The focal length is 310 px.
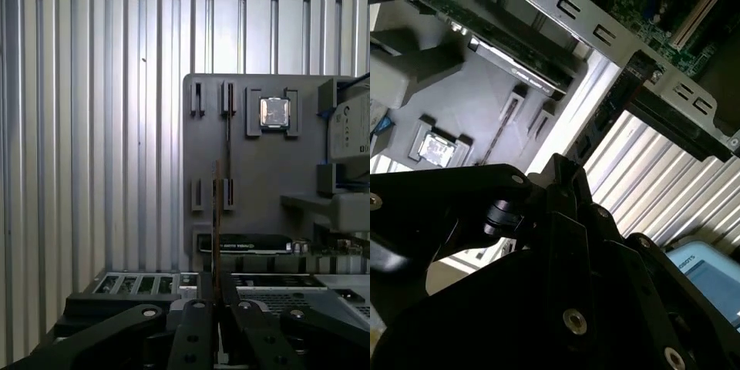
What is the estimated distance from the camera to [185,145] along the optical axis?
357mm

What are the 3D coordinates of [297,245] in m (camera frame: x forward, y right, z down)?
(0.296, 0.111, 0.060)

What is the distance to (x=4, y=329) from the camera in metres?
0.365

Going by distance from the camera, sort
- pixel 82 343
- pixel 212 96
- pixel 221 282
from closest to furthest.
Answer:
pixel 82 343, pixel 221 282, pixel 212 96

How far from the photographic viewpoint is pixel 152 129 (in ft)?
1.184

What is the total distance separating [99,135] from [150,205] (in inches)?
4.03

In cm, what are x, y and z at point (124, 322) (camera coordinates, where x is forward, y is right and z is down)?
(9.7, -1.9, 4.4)

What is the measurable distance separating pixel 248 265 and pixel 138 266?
13.3cm

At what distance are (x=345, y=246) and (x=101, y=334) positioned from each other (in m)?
0.277

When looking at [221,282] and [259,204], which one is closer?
[221,282]

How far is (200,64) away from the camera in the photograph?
360 mm

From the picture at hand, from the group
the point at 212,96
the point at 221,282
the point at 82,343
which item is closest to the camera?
the point at 82,343

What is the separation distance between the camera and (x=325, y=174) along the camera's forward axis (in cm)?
33.9

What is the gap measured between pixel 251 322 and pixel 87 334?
0.050 m

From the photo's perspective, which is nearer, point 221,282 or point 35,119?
point 221,282

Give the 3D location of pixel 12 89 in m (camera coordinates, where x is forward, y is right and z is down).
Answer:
(0.357, -0.200, -0.111)

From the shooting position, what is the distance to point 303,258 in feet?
1.211

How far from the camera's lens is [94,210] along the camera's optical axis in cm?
36.2

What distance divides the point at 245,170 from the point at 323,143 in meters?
0.099

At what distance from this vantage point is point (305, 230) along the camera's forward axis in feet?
1.185

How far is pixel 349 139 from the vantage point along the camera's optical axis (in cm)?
30.8

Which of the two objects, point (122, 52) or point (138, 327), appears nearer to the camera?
point (138, 327)

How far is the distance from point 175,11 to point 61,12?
132 mm
